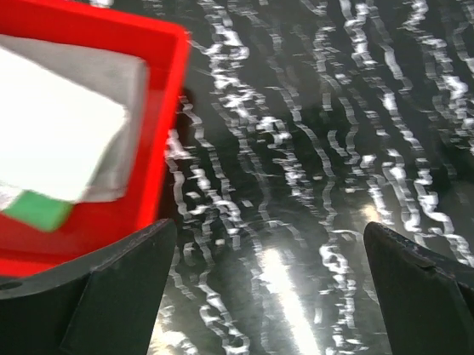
Q1. Does reaching the small label located at [10, 193] mean moving the hand left or right?
A1. left

Q2. Is the red tray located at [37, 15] still farther away than 64cm along the line the tool tip is pointing? (yes/no)
A2. no

Q3. Would the gripper have to move left or right to meet the red tray?
A3. left

